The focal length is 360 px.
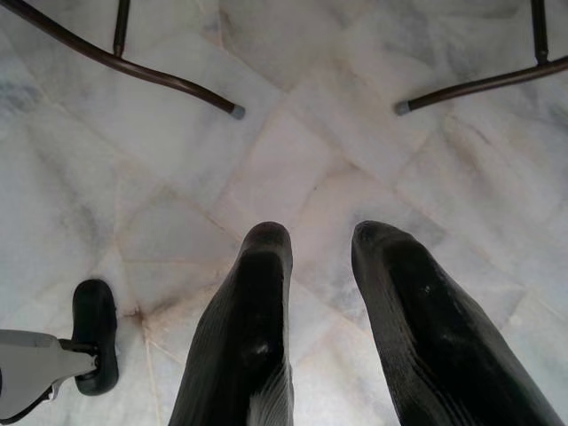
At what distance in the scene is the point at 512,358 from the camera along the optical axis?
6.2cm

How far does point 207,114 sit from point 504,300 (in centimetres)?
67.2

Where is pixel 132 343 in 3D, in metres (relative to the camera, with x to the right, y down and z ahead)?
(-0.273, 0.241, 0.643)

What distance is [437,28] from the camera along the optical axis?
2.626 ft

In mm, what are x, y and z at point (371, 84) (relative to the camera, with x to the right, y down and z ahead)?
(179, -257, 739)

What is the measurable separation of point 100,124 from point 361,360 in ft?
2.187

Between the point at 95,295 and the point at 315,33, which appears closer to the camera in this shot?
the point at 95,295

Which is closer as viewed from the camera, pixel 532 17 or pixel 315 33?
pixel 532 17

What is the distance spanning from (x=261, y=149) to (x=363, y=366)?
0.444m

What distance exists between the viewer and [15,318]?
645 millimetres

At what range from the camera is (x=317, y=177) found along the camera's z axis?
2.293ft

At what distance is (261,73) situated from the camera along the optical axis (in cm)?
73.3

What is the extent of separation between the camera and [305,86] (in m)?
0.731

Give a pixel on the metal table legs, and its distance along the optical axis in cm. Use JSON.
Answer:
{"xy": [169, 80], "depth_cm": 61.6}

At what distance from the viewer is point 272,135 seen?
0.710 m

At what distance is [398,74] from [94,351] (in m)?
0.764

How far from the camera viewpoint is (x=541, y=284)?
0.678 metres
